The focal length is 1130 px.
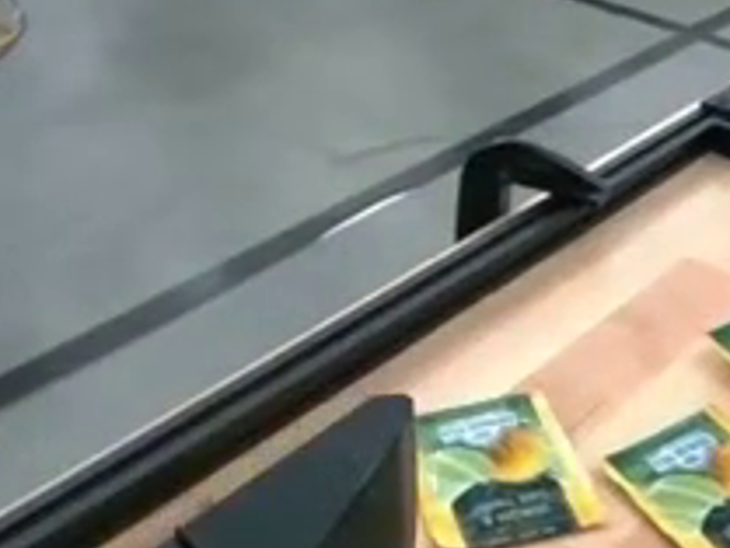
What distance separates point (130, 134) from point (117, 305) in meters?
0.672

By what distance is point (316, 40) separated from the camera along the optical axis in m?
3.079

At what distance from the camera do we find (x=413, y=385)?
492 mm

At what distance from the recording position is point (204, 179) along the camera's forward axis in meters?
2.454

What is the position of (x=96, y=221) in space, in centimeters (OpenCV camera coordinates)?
(-51.0, -10.3, 232.4)

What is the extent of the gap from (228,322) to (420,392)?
1552 millimetres

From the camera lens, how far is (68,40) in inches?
122.32

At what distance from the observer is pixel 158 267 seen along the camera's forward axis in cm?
218.2

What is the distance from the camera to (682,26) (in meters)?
3.174

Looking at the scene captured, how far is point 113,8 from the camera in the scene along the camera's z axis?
327.6 cm

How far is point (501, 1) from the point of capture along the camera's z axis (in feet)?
10.927

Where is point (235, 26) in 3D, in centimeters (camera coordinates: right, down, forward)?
(-33.7, -67.6, 317.6)

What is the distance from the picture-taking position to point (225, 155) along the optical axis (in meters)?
2.544

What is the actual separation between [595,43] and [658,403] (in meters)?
2.715

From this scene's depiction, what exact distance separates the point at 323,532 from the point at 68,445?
176.4cm

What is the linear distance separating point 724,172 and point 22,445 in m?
1.363

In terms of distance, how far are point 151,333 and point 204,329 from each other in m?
0.085

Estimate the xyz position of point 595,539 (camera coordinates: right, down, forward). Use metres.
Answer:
(0.086, 0.099, 0.415)
